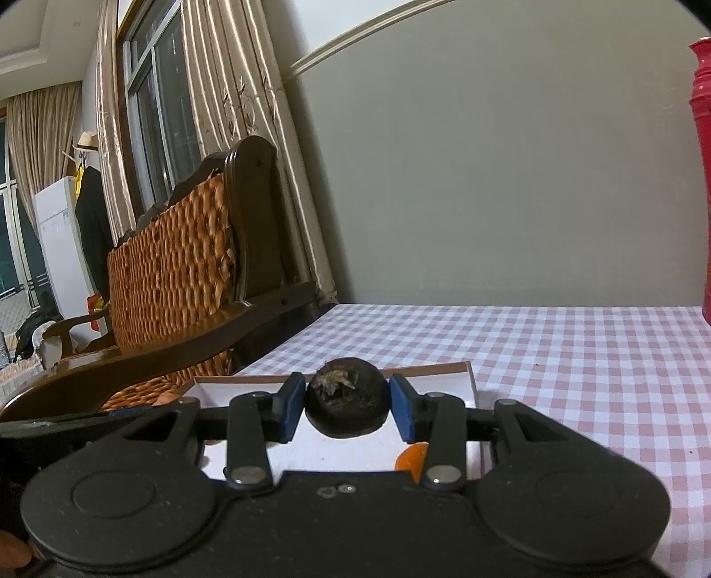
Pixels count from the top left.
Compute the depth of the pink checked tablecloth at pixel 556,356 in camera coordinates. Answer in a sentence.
It's 0.319 m away.
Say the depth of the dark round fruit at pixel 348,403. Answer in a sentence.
I'd say 0.126 m.
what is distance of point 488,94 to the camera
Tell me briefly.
0.409 m or so.
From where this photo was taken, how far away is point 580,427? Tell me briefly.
About 0.212 m.
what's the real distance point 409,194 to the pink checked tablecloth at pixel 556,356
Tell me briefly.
0.378 m
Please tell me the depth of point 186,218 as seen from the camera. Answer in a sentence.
Its depth is about 0.747 m.
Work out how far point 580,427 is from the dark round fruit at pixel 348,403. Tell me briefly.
About 0.223 m.
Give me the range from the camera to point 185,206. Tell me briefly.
Estimated at 0.751 m.
